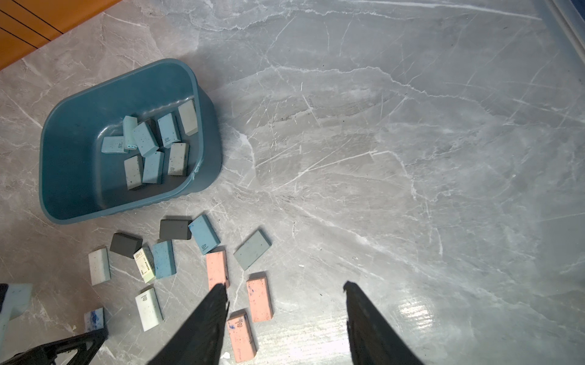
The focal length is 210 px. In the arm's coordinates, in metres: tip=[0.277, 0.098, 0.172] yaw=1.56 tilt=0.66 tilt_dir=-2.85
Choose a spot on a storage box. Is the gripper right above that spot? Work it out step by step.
Storage box: at (79, 208)
Spot straight below the gripper: (317, 244)
Error right in the image ≈ -0.337 m
Error up in the image ≈ 0.039 m
Image right, in the arm's axes = (cos(yaw), sin(yaw)) = (cos(1.56), sin(1.56)) = (0.011, 1.000)
Image up, in the arm's axes = (-sin(yaw), cos(yaw)) = (-1.000, 0.011)
Move = error right × image right + error up × image up = -0.337 × (0.011, 1.000) + 0.039 × (-1.000, 0.011) = (-0.043, -0.337) m
Goal = tip + move = (0.277, 0.098) + (-0.043, -0.337) = (0.234, -0.239) m
Length of the move = √((-0.043)² + (-0.337)²) = 0.340 m
Lined up (within 0.02 m)? 0.340 ≥ 0.02, so no
